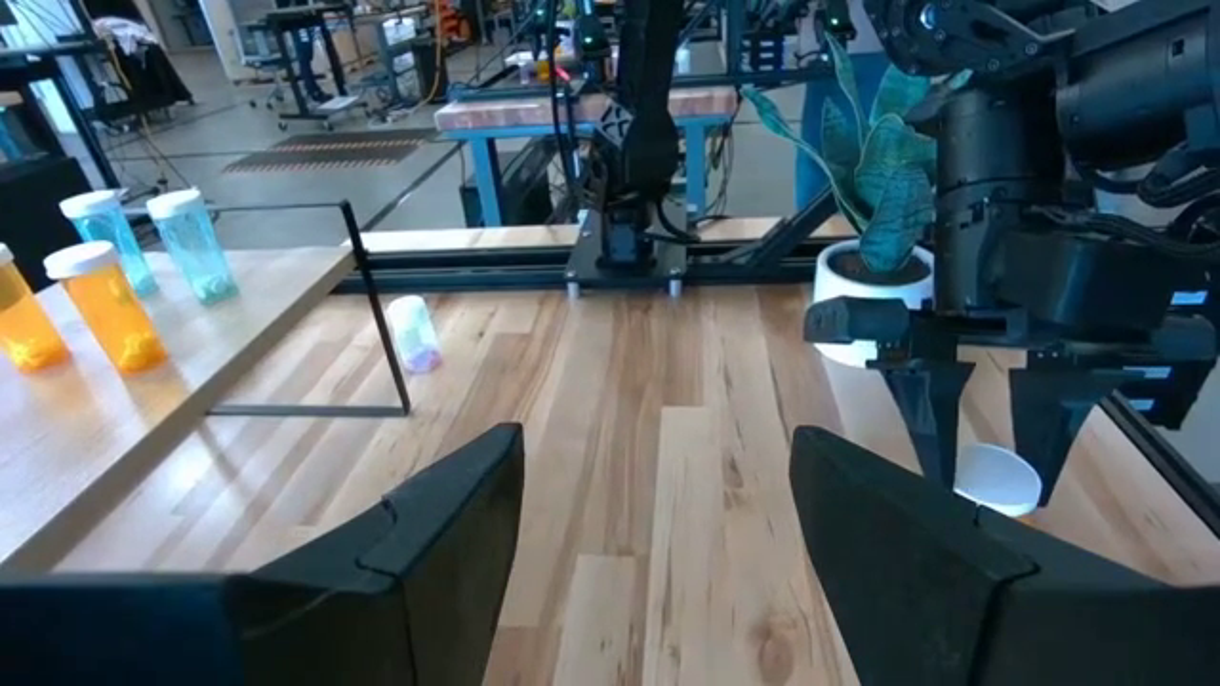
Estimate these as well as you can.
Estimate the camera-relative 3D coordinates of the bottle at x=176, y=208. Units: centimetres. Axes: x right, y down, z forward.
-25.1, -8.0, 35.1
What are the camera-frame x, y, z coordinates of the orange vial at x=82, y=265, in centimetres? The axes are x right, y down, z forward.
-25.0, -3.9, 28.7
